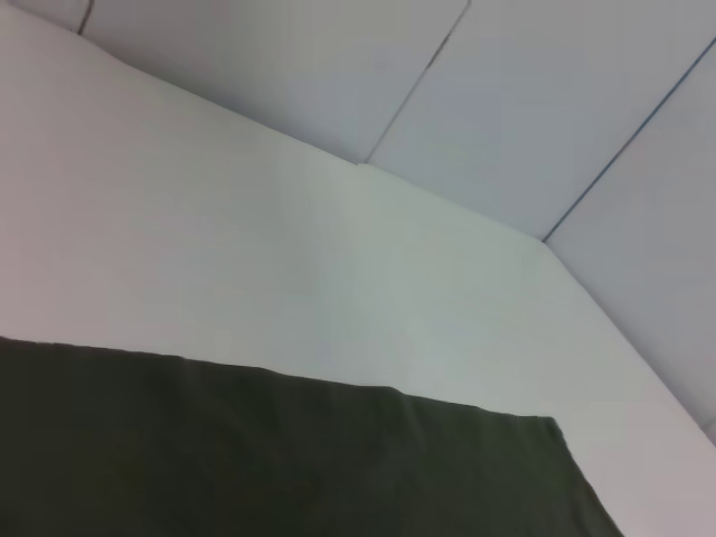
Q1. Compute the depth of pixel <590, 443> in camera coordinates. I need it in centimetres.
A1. 68.2

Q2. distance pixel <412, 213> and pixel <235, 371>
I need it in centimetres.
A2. 50.3

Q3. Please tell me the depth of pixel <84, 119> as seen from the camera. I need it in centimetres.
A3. 61.4

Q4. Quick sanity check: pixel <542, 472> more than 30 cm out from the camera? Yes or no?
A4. Yes.

